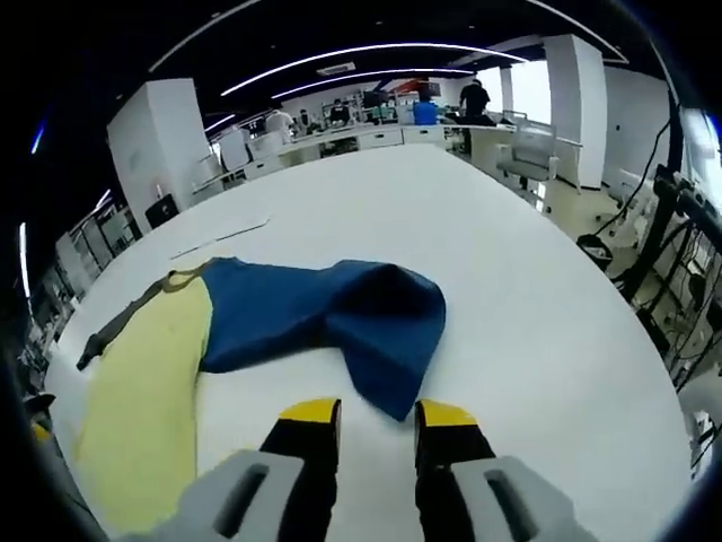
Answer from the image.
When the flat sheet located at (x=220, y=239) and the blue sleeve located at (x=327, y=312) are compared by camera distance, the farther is the flat sheet.
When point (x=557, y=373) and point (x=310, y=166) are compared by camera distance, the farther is point (x=310, y=166).
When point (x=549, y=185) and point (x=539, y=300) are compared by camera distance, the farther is point (x=549, y=185).
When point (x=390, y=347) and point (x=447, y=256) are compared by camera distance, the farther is point (x=447, y=256).
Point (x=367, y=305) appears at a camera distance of 17cm.
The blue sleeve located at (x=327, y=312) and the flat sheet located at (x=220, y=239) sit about 38cm from each other.
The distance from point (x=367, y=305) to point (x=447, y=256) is 11cm.
